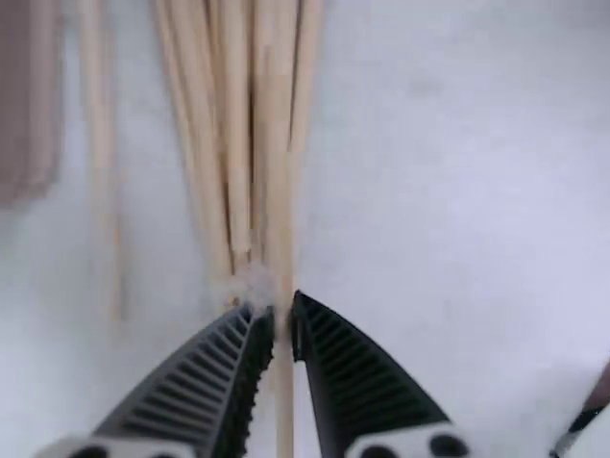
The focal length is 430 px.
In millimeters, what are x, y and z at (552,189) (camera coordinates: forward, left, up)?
(139, -79, 13)

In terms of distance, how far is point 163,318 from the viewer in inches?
6.57

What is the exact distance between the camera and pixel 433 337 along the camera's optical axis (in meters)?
0.16

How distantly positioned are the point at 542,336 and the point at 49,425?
0.20 m

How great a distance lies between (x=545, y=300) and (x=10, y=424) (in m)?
0.22

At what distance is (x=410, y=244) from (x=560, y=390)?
0.09 m

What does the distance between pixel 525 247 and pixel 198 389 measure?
0.12 metres

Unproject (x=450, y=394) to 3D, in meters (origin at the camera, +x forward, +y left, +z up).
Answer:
(0.174, -0.058, -0.066)

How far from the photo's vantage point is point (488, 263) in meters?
0.15

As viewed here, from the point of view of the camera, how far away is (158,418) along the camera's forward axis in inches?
3.42

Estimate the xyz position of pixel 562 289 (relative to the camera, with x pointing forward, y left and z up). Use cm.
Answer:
(15.5, -9.2, -2.1)

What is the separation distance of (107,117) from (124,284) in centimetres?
6.0

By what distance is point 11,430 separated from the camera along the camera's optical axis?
18.3cm

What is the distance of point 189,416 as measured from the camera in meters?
0.09

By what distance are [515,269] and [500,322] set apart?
22 millimetres

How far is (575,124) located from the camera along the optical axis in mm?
131

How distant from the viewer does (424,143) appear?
13.4cm

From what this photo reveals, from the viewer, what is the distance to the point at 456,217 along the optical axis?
14.3 cm
